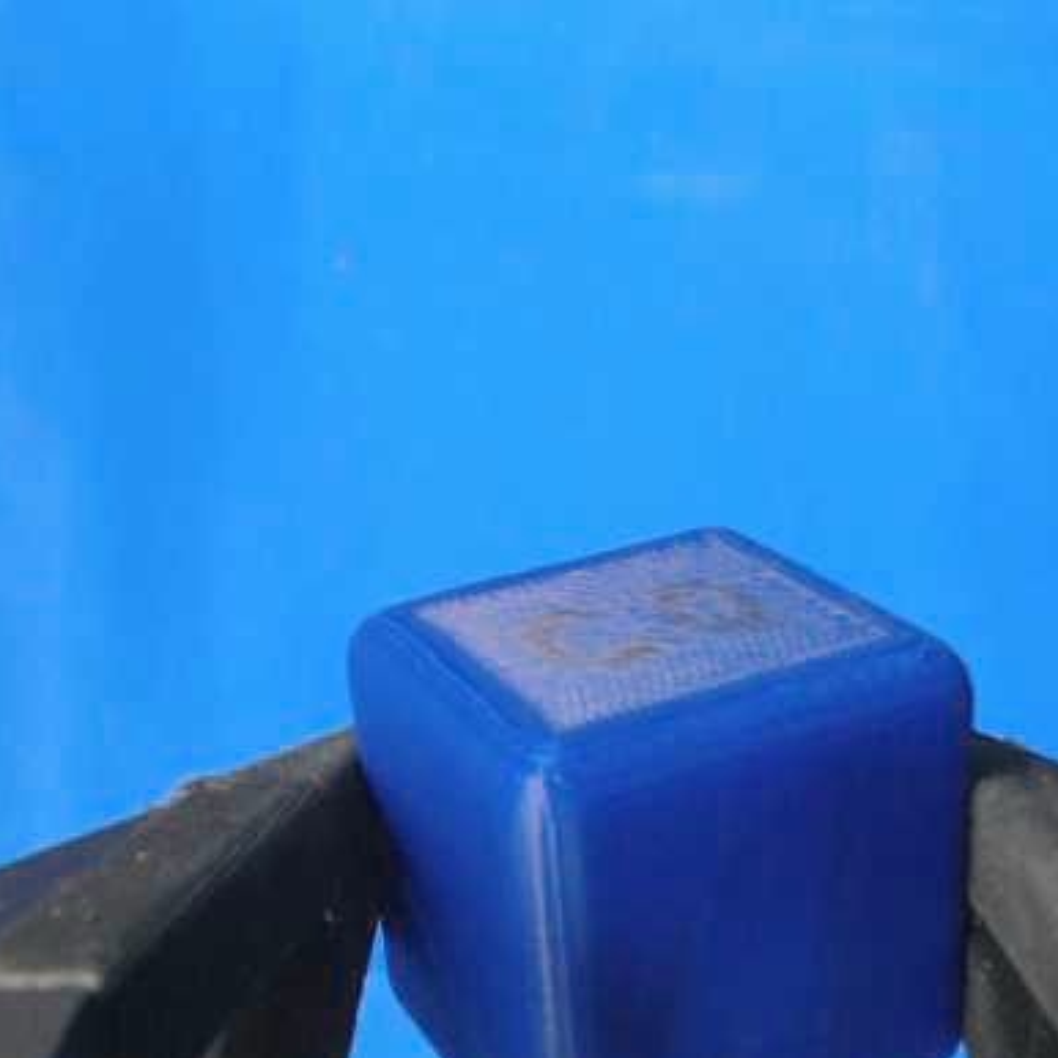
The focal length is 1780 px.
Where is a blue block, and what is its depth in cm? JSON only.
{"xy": [661, 837], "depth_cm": 11.8}
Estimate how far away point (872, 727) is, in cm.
12.4
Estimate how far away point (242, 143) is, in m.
0.47
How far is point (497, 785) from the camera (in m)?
0.12
